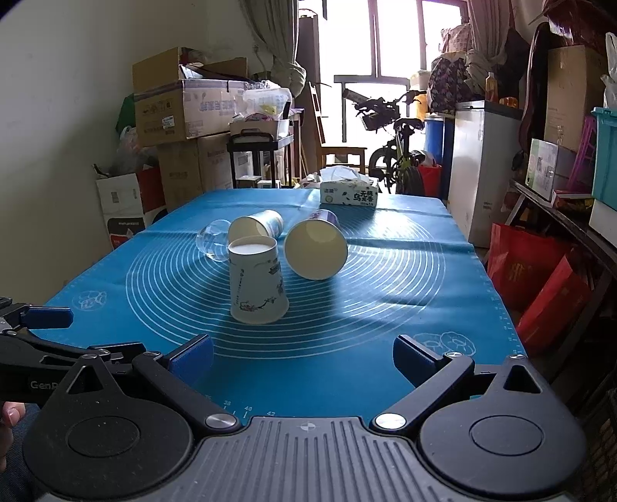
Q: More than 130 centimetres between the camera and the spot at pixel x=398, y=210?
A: No
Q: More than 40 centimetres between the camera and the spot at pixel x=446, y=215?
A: Yes
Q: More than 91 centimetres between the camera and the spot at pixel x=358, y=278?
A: No
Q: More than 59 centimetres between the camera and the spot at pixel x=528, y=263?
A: Yes
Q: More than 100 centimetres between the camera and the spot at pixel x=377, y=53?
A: Yes
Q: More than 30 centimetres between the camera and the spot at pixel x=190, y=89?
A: Yes
